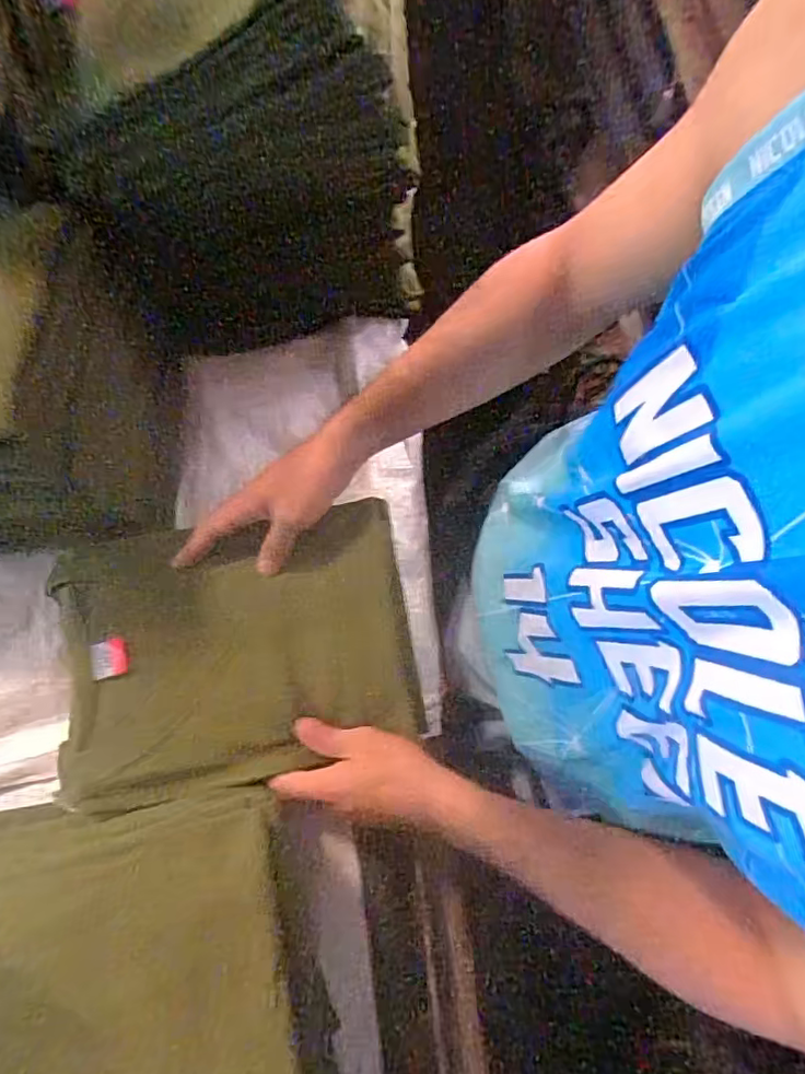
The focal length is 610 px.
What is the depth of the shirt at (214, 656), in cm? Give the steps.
Opposite edges: (59, 751), (420, 691)
True span ≈ 32.5 cm
Apparent span = √((420 − 59)² + (751 − 691)²) = 366 px
Distance from the camera = focal length × true span / apparent span = 610 × 32.5 / 366 = 54.2 cm
